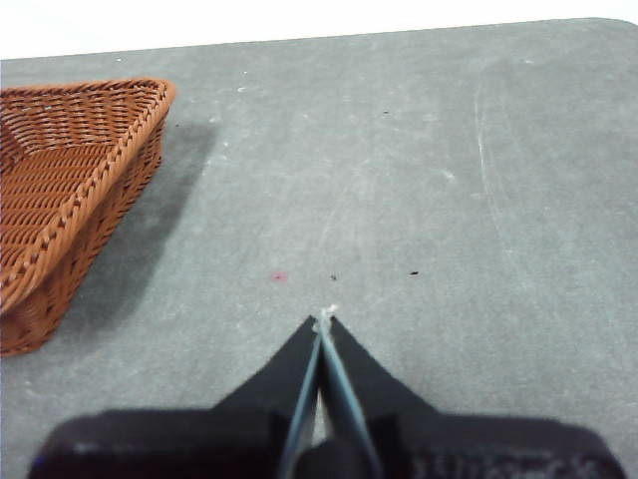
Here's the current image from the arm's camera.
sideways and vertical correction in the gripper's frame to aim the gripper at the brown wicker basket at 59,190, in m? left: 0.225; down: 0.028
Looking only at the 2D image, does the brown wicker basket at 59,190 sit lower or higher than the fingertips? higher
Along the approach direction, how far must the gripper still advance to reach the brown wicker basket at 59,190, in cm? 25.6
